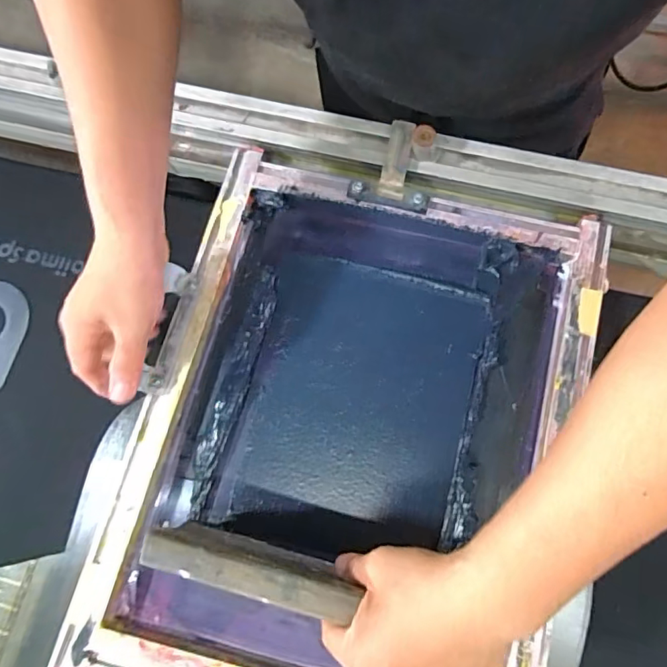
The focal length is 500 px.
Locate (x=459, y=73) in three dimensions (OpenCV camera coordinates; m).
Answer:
(0.099, -0.202, 0.366)

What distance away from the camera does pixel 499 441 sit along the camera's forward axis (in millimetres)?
458

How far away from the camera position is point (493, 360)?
472 mm

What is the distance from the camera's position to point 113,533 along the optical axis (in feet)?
1.57

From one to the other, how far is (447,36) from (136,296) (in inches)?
11.84

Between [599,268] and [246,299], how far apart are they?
356 millimetres

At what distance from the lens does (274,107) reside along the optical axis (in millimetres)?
545

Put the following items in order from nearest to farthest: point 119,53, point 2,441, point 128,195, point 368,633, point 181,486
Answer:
point 368,633 < point 119,53 < point 128,195 < point 181,486 < point 2,441

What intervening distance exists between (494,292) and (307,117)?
275mm

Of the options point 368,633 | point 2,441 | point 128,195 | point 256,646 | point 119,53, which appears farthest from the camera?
point 2,441

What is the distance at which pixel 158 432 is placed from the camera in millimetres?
491

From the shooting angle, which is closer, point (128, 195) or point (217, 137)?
point (128, 195)

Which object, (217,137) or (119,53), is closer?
(119,53)

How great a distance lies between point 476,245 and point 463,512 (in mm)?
259

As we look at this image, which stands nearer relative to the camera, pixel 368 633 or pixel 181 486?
pixel 368 633

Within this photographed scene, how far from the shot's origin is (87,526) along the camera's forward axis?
50.8 cm

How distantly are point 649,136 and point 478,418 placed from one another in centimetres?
149.5

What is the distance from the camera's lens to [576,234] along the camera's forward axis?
467 mm

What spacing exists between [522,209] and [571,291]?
10.8cm

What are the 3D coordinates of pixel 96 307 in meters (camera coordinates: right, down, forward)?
(-0.181, -0.022, 0.420)

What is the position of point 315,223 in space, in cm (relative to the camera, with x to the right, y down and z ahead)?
(-1.6, -11.8, 53.3)

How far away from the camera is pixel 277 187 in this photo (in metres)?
0.53

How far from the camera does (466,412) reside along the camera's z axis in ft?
1.54
